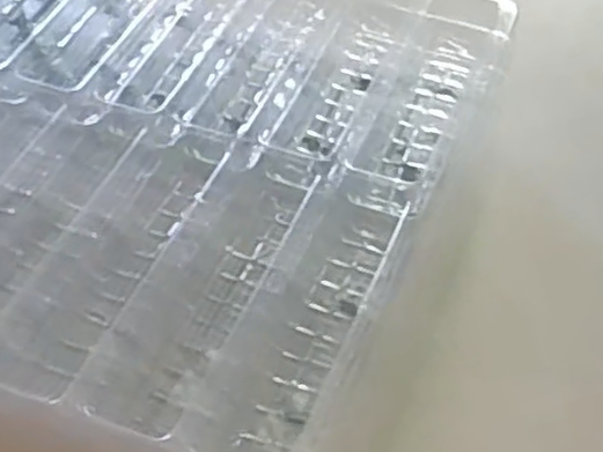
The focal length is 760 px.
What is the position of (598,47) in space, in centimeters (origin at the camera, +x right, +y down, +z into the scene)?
(26.9, -16.2, 66.4)

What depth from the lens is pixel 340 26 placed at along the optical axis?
51.7 centimetres

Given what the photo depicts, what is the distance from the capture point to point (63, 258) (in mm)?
432

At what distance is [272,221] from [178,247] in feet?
0.171

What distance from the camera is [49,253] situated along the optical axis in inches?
17.07

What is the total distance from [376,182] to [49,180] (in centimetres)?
18.7

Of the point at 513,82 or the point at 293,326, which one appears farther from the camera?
the point at 513,82

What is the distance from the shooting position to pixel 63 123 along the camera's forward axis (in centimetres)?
47.8

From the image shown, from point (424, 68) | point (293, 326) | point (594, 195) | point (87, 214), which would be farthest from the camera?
point (594, 195)

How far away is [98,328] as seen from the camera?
0.403 meters

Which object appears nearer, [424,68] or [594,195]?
[424,68]

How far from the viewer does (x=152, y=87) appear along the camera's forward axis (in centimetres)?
50.6

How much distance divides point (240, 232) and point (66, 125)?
130 mm

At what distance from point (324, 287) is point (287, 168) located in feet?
0.279

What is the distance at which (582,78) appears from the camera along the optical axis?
652 mm

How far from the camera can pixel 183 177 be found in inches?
17.84

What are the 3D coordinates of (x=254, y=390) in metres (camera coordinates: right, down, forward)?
(-0.023, 0.081, 0.383)

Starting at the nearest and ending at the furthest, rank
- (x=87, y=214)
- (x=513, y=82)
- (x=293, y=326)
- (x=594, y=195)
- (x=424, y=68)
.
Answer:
(x=293, y=326) < (x=87, y=214) < (x=424, y=68) < (x=594, y=195) < (x=513, y=82)

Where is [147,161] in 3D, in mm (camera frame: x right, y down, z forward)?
(-88, -37, 463)

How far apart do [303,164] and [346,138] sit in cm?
3.3

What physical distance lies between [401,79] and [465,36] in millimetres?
58

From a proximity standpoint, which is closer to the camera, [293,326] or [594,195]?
[293,326]

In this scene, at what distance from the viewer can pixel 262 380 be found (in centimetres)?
38.3
